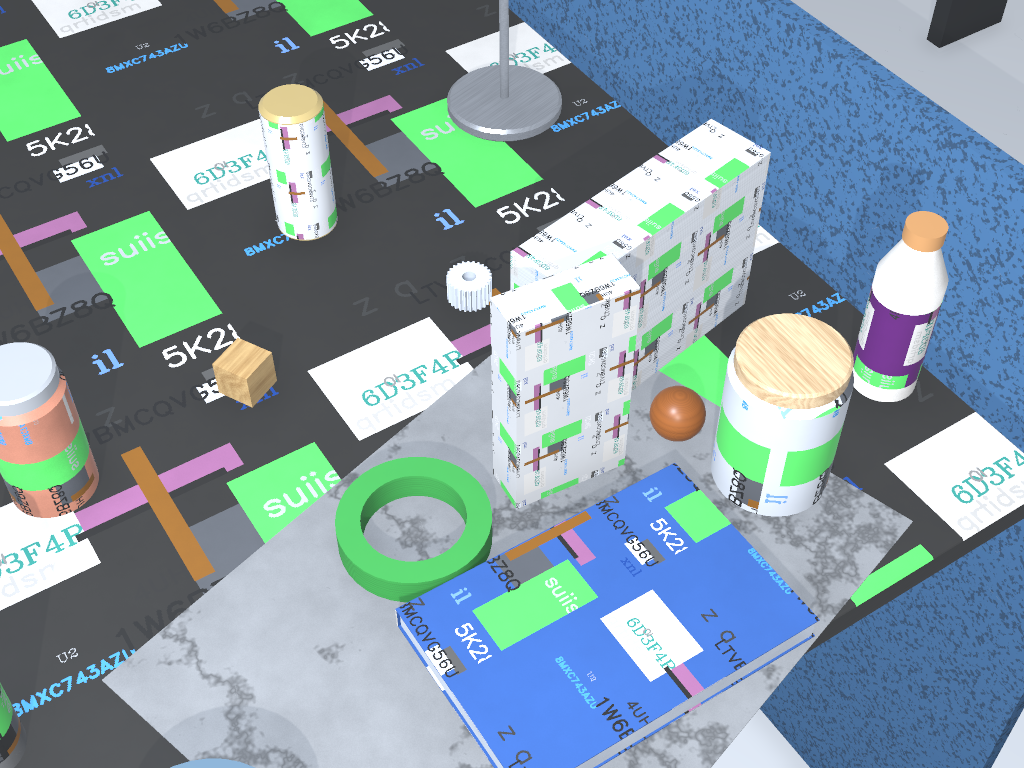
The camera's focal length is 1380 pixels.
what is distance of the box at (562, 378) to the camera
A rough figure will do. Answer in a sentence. The camera is 93 centimeters from the box at (562, 378).
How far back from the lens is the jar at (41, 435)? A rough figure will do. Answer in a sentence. It's 95 centimeters away.
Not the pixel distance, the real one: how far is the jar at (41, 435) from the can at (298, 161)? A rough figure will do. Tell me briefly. Around 33 centimeters.
